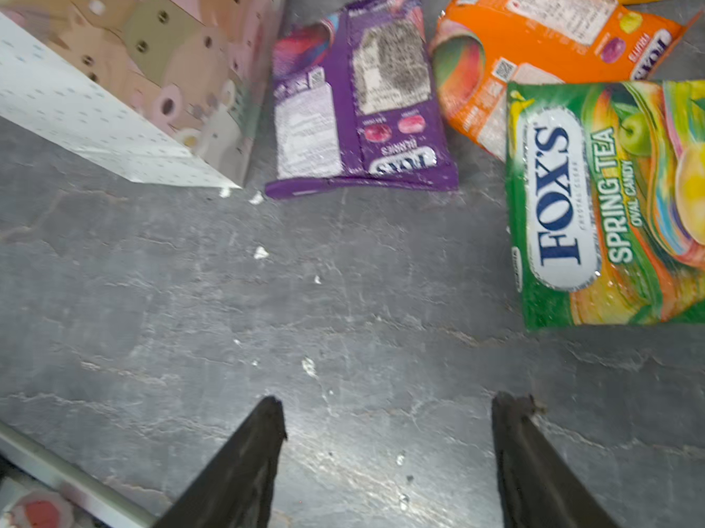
Moving the purple packet at x=357, y=112 over to the green packet at x=660, y=187 requires a horizontal shift in the frame to the right.
In image terms, the vertical direction the purple packet at x=357, y=112 must move to reach the orange packet at x=526, y=31 is up.
To line up with the gripper, the orange packet at x=526, y=31 must be moved to the left in this image.
Considering only the image's vertical axis, the way the orange packet at x=526, y=31 lies from the green packet at x=660, y=187 is up.
